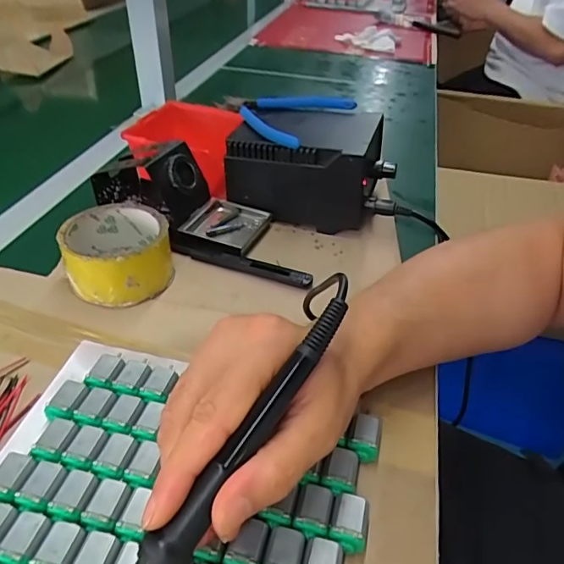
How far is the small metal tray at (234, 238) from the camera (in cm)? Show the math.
Edges: (177, 230), (270, 215)
Physical span parallel to the image plane ≈ 9.3 cm
Span in pixels = √((270 - 177)² + (230 - 215)²) = 94 px
Focal length ≈ 490 px
Distance = focal length × physical span / span in pixels = 490 × 9.3 / 94 = 48.5 cm
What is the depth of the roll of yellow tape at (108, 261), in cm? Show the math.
Edges: (61, 255), (172, 255)
Physical span parallel to the image plane ≈ 9.4 cm
Span in pixels = 172 - 61 = 111 px
Distance = focal length × physical span / span in pixels = 490 × 9.4 / 111 = 41.5 cm
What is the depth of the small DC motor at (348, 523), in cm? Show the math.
Edges: (358, 495), (347, 553)
Physical span parallel to the image plane ≈ 3.2 cm
Span in pixels = √((358 - 347)² + (553 - 495)²) = 59 px
Distance = focal length × physical span / span in pixels = 490 × 3.2 / 59 = 26.6 cm
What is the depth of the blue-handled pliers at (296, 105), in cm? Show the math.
Edges: (219, 105), (357, 105)
Physical span parallel to the image plane ≈ 14.3 cm
Span in pixels = 357 - 219 = 138 px
Distance = focal length × physical span / span in pixels = 490 × 14.3 / 138 = 50.8 cm
